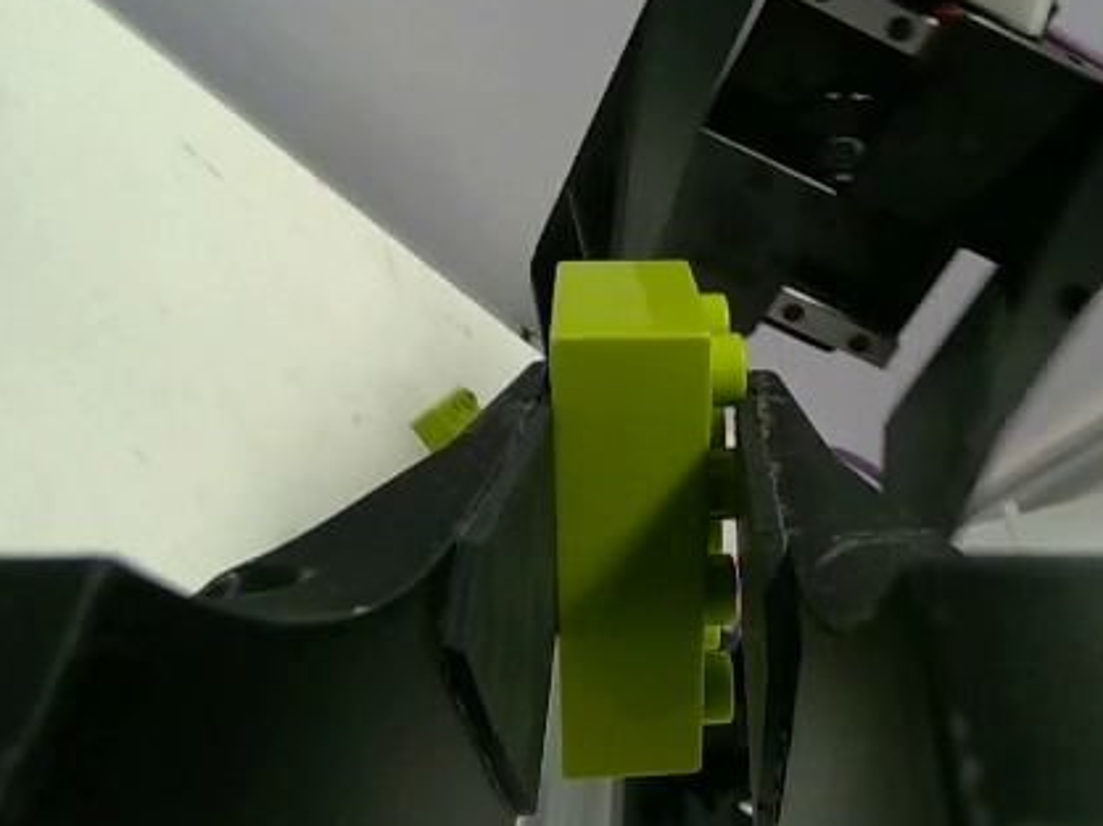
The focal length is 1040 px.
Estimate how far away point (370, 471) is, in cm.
49.1
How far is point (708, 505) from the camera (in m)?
0.13
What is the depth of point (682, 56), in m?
0.21
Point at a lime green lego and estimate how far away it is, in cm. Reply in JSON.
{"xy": [647, 360], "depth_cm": 12.5}
